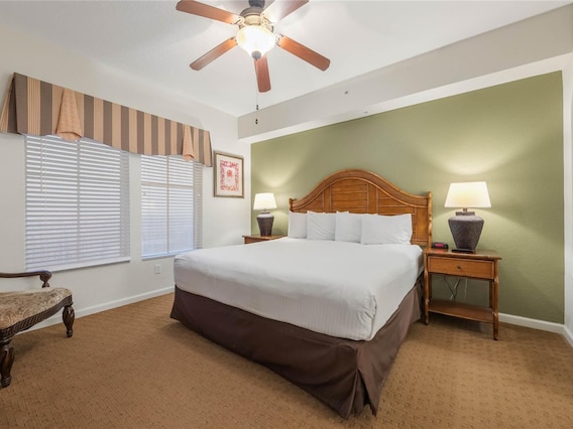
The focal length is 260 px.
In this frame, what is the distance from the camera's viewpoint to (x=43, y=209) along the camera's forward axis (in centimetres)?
263

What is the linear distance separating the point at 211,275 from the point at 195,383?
773 millimetres

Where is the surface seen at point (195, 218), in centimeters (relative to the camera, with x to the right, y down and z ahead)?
(-145, 5, 413)

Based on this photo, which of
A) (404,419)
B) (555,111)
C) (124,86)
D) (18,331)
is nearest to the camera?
(404,419)

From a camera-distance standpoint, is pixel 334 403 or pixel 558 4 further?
pixel 558 4

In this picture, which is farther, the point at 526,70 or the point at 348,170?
the point at 348,170

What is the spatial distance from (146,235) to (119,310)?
3.18ft

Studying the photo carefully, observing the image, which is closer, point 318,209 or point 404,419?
point 404,419

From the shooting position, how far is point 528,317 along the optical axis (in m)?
2.52

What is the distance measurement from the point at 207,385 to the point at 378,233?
2248 mm

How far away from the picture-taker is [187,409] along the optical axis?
152cm

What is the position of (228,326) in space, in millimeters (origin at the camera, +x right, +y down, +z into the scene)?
(-468, 907, 2088)

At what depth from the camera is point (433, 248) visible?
273 cm

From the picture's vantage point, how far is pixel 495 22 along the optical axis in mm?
2345

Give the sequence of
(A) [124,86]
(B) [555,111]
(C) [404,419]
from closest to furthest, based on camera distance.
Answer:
(C) [404,419], (B) [555,111], (A) [124,86]

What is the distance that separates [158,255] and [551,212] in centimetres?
453

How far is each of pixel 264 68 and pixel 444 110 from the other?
213 cm

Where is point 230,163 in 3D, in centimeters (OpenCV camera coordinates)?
(-99, -91, 458)

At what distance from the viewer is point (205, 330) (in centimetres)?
229

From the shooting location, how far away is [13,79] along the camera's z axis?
7.84 ft

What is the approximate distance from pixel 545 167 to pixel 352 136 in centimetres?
210

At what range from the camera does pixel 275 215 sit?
4.66 meters

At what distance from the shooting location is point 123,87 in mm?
3213
